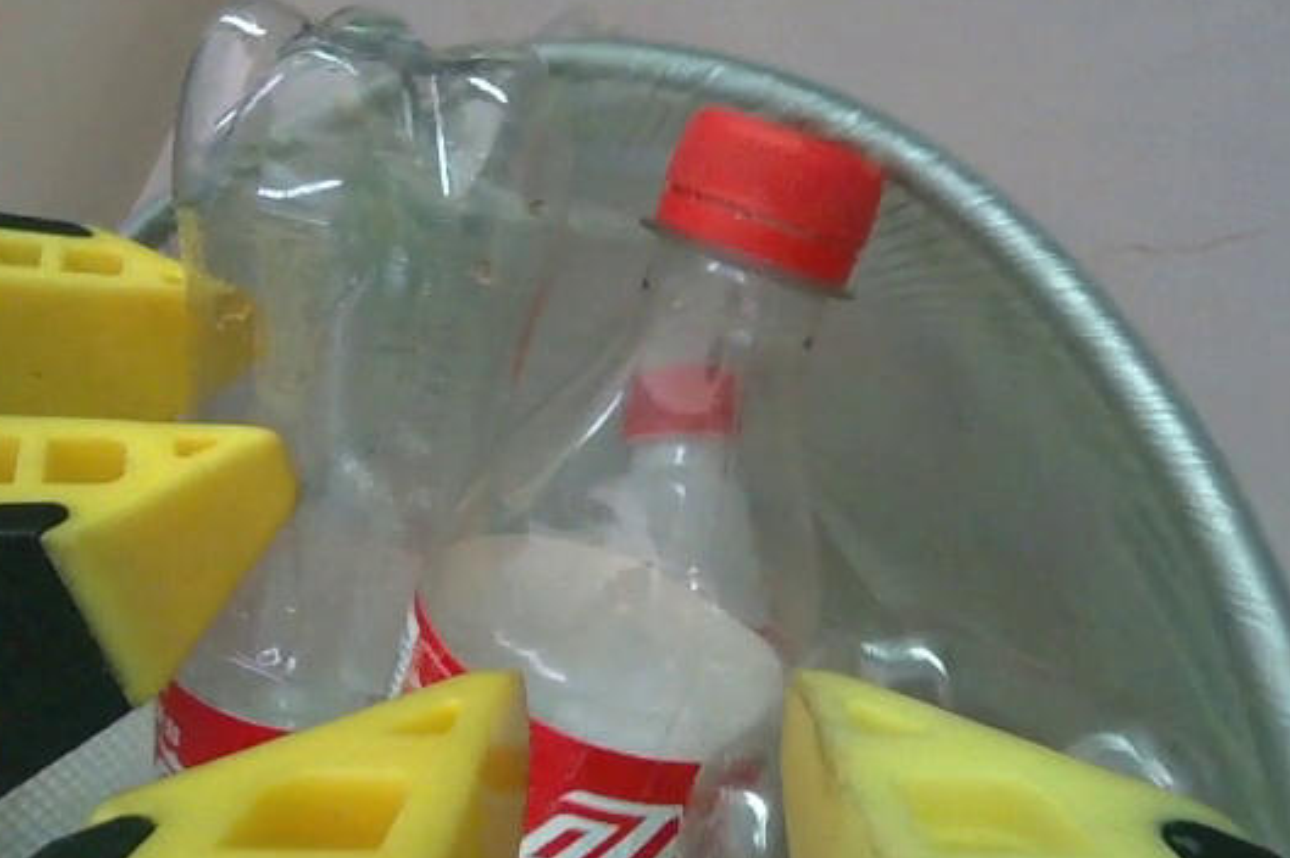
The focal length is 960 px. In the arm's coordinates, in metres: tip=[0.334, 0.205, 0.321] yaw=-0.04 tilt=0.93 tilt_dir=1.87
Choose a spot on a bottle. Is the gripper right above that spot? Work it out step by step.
Bottle: at (664, 608)
Going straight down, the gripper lands at: (985, 754)
Offset right in the picture ≈ -0.009 m
Offset up in the picture ≈ 0.015 m
Picture right, in the arm's axes = (cos(yaw), sin(yaw)) = (cos(-0.04), sin(-0.04)) = (0.999, -0.040)
Picture up, in the arm's axes = (-sin(yaw), cos(yaw)) = (0.040, 0.999)
Move = offset right × picture right + offset up × picture up = -0.009 × (0.999, -0.040) + 0.015 × (0.040, 0.999) = (-0.008, 0.015) m
Target = tip + move = (0.334, 0.205) + (-0.008, 0.015) = (0.326, 0.220) m
Distance to move = √((-0.008)² + 0.015²) = 0.017 m
Lined up (within 0.02 m)? 0.017 < 0.02, so yes
